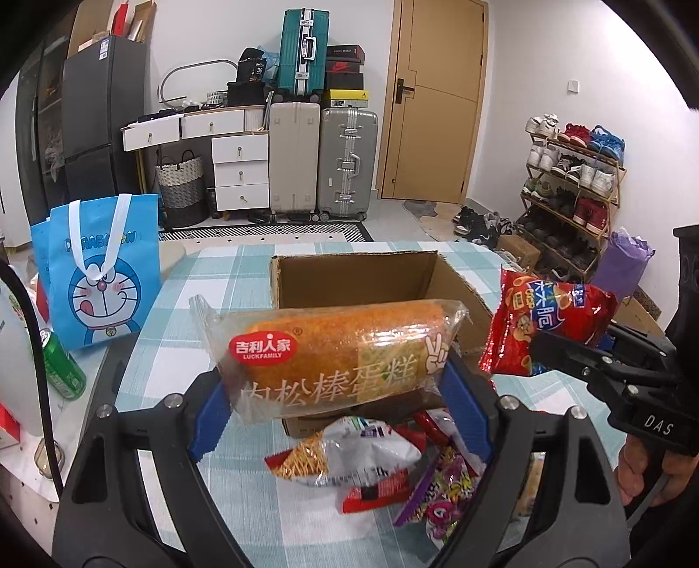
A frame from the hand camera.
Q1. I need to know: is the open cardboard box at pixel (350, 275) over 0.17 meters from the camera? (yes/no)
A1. yes

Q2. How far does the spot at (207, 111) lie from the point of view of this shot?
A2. Close to 1.311 meters.

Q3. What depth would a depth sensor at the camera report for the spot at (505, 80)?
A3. Approximately 1.748 meters.

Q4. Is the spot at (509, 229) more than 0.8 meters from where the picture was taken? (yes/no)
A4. yes

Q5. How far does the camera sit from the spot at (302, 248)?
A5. It's about 0.539 meters away.

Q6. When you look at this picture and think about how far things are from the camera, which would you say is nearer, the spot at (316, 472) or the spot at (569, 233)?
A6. Should be the spot at (316, 472).

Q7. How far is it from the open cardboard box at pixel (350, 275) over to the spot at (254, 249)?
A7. ~0.295 meters

